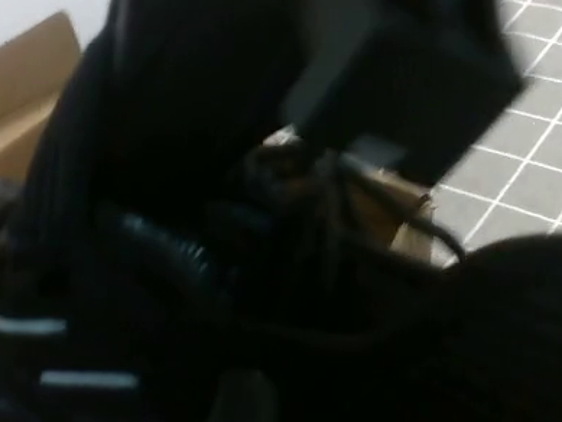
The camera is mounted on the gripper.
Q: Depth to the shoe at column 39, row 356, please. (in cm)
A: 17.8 cm.
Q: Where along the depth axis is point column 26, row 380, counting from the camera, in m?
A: 0.179 m.
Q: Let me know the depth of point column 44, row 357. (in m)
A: 0.178 m.
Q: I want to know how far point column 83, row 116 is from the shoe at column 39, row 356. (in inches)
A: 2.0 in.
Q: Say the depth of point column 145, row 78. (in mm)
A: 156 mm.
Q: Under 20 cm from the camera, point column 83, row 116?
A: Yes.
